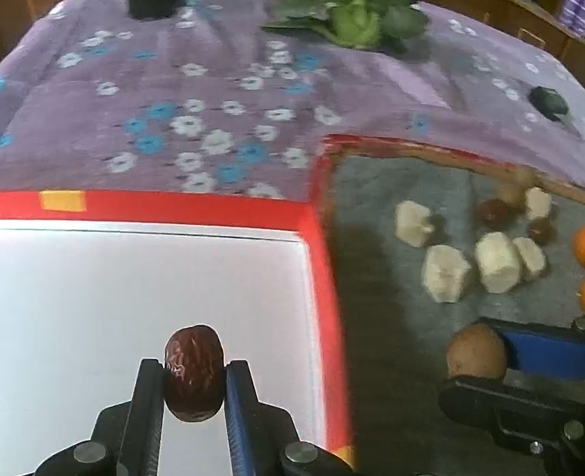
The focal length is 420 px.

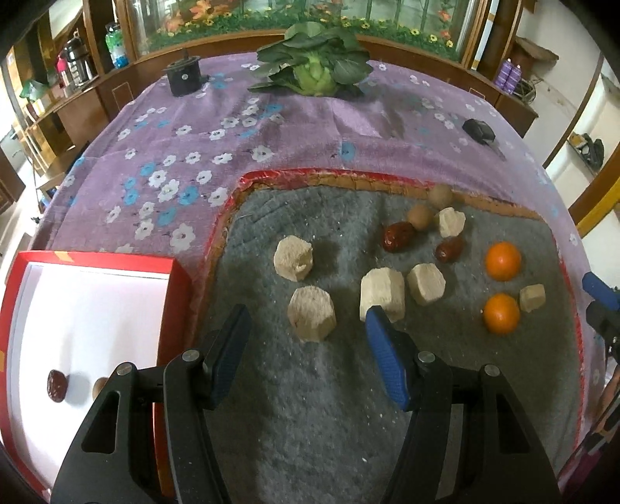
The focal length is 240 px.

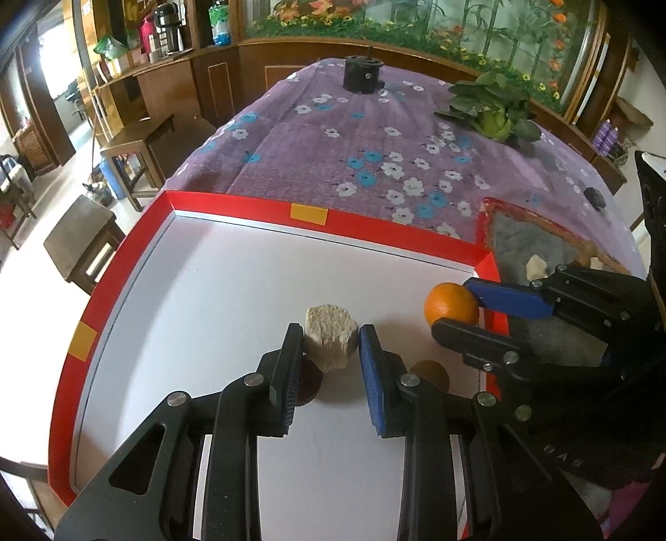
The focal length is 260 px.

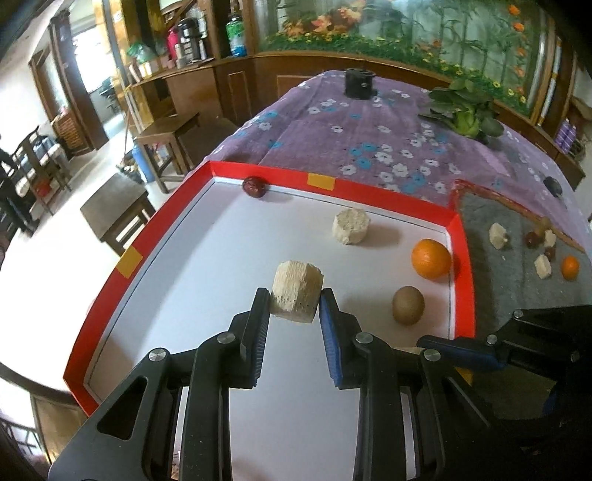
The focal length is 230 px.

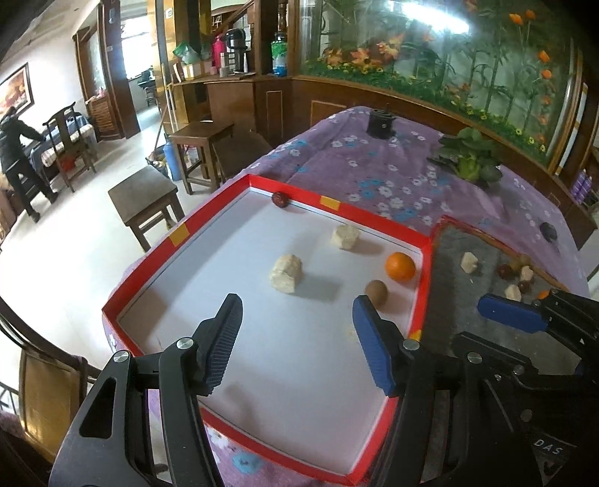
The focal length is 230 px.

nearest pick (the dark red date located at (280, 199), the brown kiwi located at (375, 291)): brown kiwi
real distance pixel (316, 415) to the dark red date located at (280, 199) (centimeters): 24.6
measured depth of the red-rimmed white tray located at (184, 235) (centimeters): 24.2
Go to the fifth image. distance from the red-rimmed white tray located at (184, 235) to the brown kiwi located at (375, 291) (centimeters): 21.2
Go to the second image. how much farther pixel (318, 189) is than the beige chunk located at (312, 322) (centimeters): 6.2
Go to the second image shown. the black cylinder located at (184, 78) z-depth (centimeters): 27.9
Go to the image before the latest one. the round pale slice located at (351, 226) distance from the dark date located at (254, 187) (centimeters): 9.9
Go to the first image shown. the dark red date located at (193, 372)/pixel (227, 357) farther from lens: pixel (227, 357)
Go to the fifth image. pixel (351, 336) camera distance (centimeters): 18.9
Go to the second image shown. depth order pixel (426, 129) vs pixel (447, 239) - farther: pixel (426, 129)
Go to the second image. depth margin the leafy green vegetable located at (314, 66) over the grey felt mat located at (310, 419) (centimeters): 13.4
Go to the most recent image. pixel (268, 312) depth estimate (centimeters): 20.2
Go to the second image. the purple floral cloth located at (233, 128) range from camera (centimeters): 24.3
